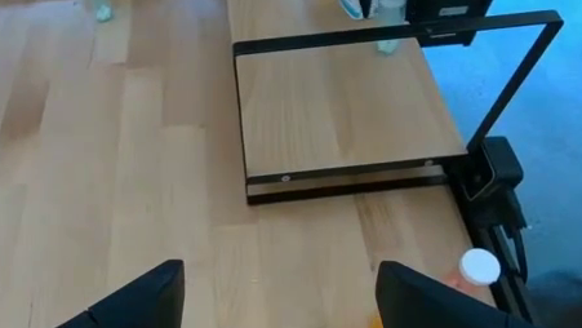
Q1. The small pink bottle near (475, 273) closer than 10 centimetres to the fingertips?
A1. No.

